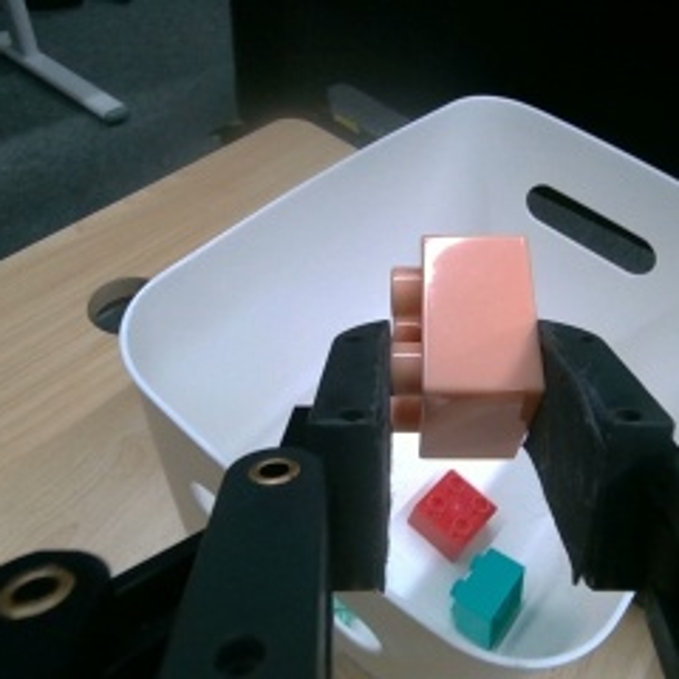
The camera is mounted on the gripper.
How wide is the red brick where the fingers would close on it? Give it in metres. I'd say 0.034 m.
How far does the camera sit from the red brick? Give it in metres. Depth: 0.302 m.
